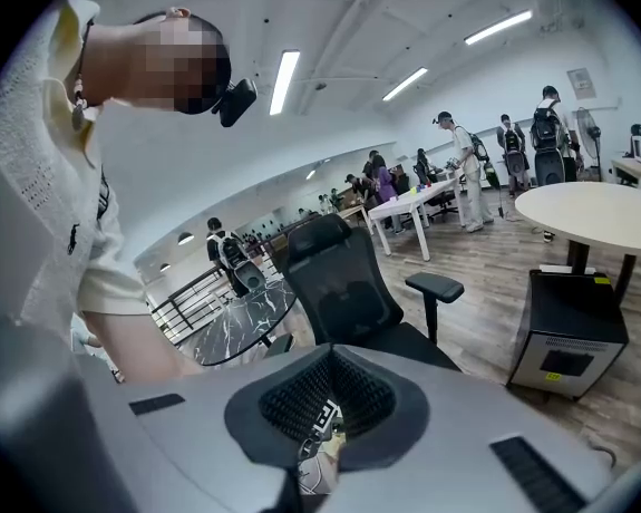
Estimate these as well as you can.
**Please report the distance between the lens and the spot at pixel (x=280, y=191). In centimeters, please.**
Roughly 528.1 centimeters.

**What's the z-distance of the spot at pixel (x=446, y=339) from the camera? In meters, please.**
Roughly 1.049 meters.

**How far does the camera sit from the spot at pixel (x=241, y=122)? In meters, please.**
Roughly 3.189 meters.

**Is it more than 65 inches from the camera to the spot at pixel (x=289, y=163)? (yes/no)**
Yes.

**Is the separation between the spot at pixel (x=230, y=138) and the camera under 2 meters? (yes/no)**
No.

